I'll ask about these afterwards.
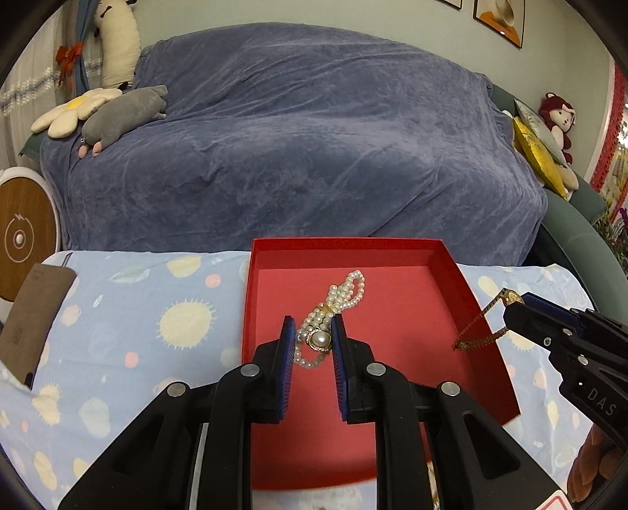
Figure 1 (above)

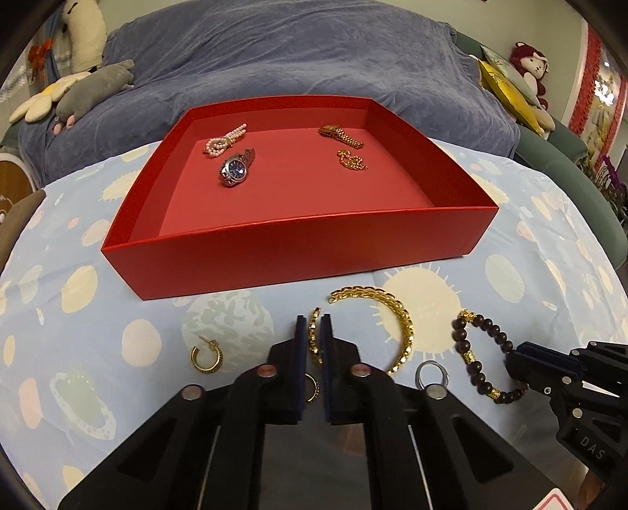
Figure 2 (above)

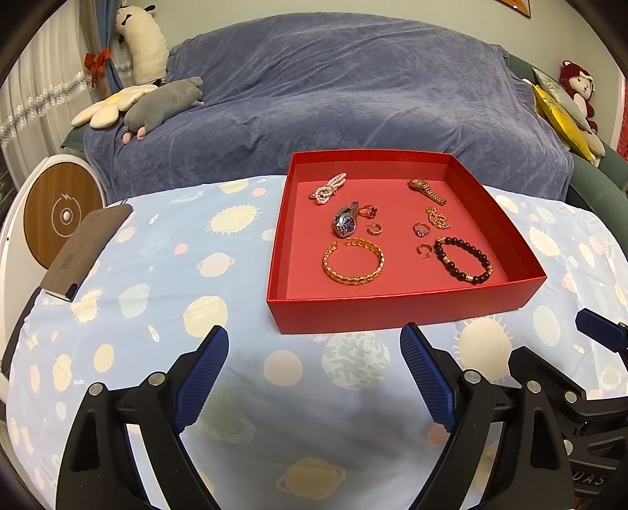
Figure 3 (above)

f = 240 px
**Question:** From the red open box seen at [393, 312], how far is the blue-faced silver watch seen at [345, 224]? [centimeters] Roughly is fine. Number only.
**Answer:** 12

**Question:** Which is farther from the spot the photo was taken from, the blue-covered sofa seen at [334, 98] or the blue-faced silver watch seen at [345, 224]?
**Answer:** blue-covered sofa

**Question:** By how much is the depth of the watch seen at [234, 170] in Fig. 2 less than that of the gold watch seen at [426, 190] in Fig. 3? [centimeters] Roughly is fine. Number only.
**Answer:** 11

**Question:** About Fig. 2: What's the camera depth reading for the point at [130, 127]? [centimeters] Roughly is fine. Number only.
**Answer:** 51

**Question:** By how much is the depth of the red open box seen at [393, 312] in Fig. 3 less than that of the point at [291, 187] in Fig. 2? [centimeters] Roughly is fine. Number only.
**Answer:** 4

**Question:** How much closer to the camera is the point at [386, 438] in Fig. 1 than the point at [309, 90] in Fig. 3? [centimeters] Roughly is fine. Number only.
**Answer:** 79

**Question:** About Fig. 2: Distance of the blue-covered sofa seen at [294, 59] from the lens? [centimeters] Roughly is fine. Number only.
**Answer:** 73

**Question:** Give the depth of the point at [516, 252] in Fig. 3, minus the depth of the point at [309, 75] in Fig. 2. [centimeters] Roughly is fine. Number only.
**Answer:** -40

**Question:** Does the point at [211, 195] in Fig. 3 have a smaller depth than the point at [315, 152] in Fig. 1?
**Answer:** yep

